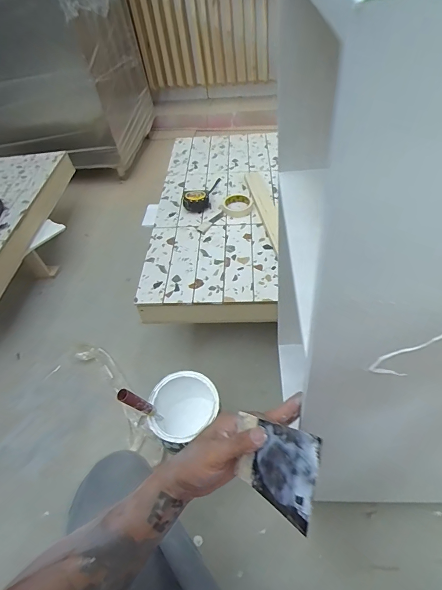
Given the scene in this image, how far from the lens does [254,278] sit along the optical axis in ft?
3.050

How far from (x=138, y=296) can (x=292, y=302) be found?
402 mm

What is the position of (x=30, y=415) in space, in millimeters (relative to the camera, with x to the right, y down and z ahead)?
(-573, 364, 1055)

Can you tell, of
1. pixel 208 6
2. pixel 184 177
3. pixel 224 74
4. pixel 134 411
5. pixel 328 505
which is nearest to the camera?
pixel 328 505

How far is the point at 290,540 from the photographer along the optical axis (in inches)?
29.89

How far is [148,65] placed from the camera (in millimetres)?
2062

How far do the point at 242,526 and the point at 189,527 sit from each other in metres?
0.126

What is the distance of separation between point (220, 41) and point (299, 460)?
2.413 m

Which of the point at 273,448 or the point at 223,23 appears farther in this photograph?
the point at 223,23

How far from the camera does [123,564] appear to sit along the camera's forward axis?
1.247 ft

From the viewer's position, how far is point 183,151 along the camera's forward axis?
1.432 meters

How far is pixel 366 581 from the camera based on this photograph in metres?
0.719

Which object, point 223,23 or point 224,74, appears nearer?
point 223,23

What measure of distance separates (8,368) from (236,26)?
7.130 ft

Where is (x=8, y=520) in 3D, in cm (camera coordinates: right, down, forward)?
(-62.7, 66.3, 103.1)

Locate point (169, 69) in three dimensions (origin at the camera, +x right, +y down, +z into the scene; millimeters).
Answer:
(-315, -1389, 2155)

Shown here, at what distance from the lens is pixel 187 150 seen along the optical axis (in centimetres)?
143.1

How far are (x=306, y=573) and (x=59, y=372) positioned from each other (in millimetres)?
907

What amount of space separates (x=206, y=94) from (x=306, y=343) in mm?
2121

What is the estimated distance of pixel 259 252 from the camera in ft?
3.256

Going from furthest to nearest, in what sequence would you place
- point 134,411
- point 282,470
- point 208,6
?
1. point 208,6
2. point 134,411
3. point 282,470

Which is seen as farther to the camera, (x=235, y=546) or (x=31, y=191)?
(x=31, y=191)

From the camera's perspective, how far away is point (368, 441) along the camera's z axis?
0.744m
